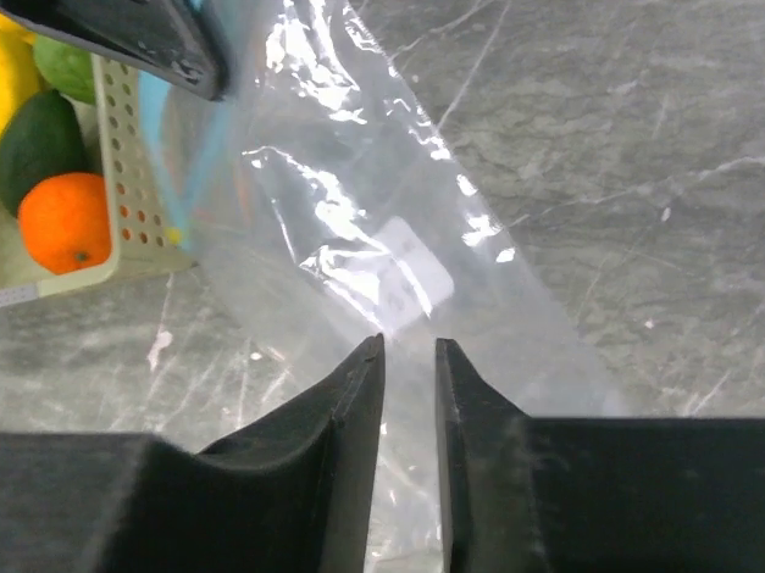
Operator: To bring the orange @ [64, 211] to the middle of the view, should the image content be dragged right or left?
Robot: Right.
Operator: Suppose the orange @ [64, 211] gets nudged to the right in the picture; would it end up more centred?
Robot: Yes.
